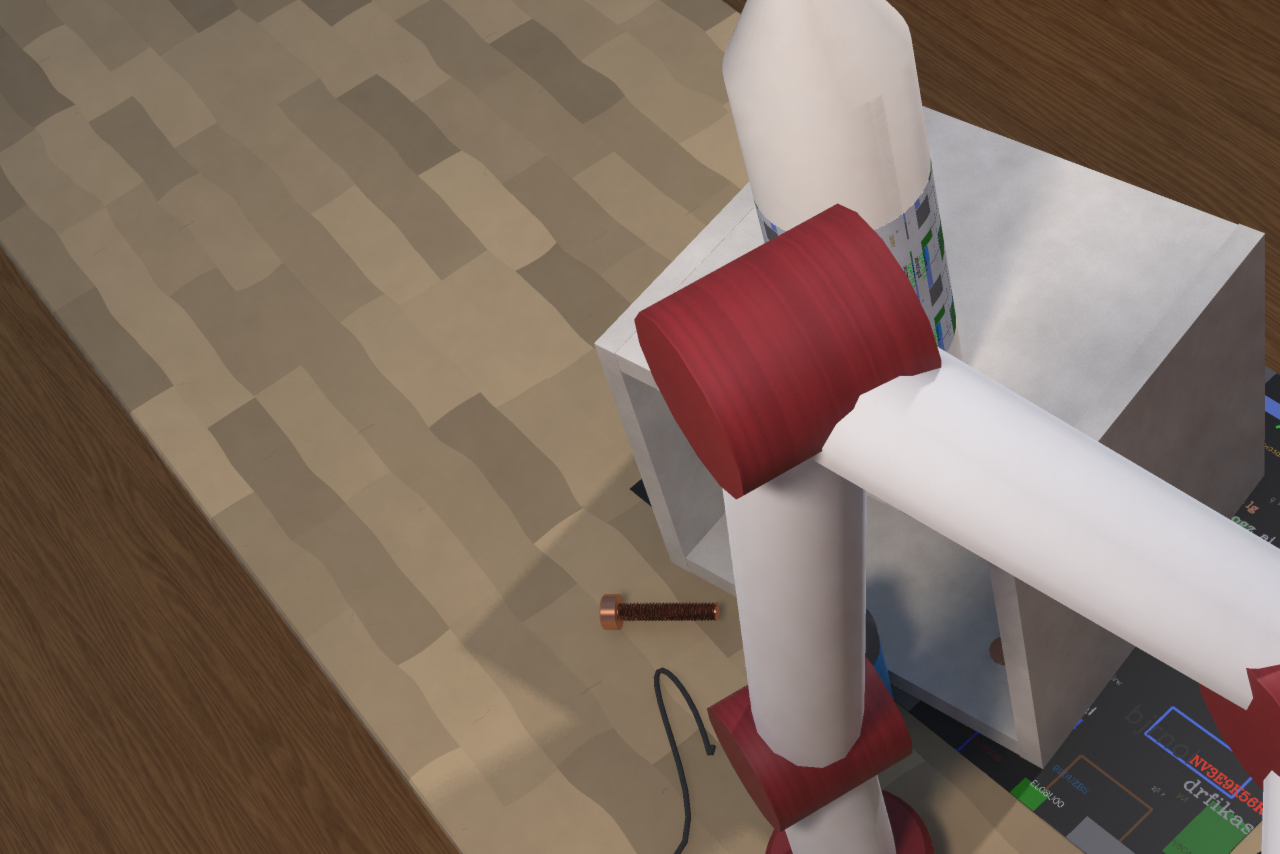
Prompt: Let me know the depth of the bolt at <652, 612>. I need it in centimeters. Answer in a sentence.
Response: The bolt at <652, 612> lies at roughly 136 cm from the camera.

Prompt: What's the spatial distance between the bolt at <652, 612> and point <1076, 373> (centimeters)? Answer in a sentence.
Response: The straight-line distance between the bolt at <652, 612> and point <1076, 373> is 34 cm.

Prompt: What is the distance between the camera and point <1094, 110> (centimeters)? Answer in a sentence.
Response: Point <1094, 110> sits 247 cm from the camera.

Prompt: How far away from the viewer does point <923, 576> sit (centimeters)? Answer in a sentence.
Response: The range from the camera to point <923, 576> is 133 cm.

Prompt: Is point <711, 44> farther from the camera than point <1076, 373>? Answer yes or no.
Response: Yes

Prompt: Depth reading at point <872, 786> (centimeters)? Answer in a sentence.
Response: In camera coordinates, point <872, 786> has a depth of 112 cm.

